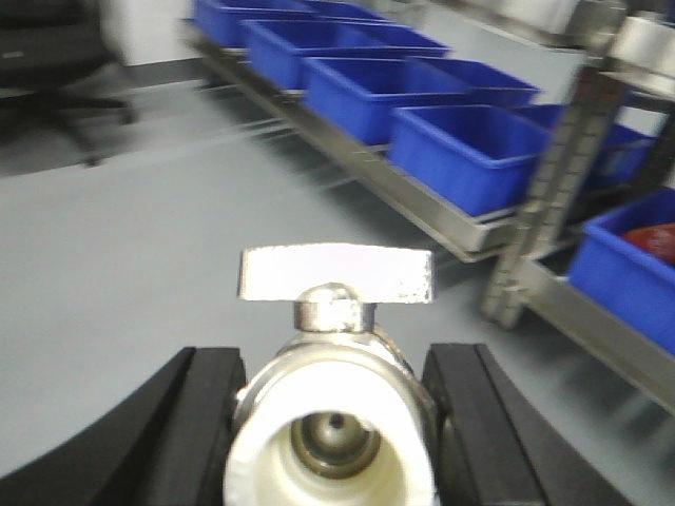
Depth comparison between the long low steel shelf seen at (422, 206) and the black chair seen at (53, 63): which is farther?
black chair
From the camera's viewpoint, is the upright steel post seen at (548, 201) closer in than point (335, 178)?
Yes.
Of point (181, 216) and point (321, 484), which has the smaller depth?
point (321, 484)
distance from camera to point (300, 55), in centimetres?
180
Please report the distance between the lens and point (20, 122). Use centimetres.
208
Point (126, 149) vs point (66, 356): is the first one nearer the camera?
No.
